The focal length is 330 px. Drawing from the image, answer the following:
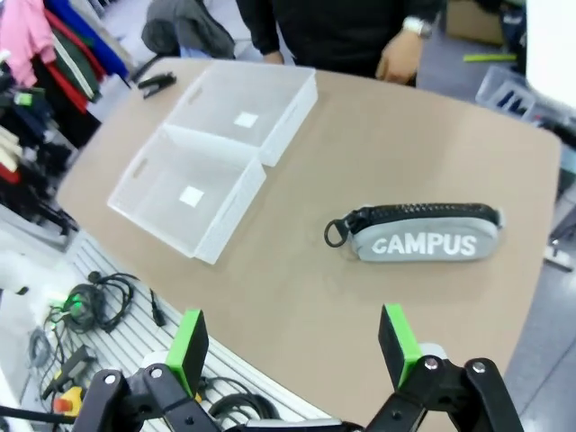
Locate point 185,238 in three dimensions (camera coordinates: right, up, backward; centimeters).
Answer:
(-19.8, -3.2, -61.1)

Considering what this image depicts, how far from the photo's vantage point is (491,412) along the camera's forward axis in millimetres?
65

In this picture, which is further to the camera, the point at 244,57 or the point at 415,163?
the point at 244,57

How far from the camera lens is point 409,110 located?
0.580 meters

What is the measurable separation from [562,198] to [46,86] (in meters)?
2.434

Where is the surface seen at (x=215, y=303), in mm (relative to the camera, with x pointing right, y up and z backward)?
(-123, -138, -535)

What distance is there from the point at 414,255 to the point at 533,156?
304mm

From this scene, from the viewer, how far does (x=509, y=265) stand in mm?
406

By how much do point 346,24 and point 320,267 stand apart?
1.823 feet

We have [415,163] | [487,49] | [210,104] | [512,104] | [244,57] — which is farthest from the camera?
[244,57]

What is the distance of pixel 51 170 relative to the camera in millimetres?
2739

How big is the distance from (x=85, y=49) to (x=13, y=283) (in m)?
1.444

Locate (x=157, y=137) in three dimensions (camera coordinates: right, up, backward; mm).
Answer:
(-293, 190, -675)

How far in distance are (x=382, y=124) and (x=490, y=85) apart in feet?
4.701

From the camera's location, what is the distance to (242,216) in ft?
1.931

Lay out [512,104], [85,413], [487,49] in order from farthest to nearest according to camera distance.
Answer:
[487,49] > [512,104] > [85,413]

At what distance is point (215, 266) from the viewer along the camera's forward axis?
1.855 feet

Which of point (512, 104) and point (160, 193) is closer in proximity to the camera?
point (160, 193)

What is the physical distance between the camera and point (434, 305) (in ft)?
1.391

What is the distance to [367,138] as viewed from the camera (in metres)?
0.581

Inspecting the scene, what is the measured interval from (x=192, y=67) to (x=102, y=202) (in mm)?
480

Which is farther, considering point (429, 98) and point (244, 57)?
point (244, 57)

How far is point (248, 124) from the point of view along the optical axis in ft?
2.264
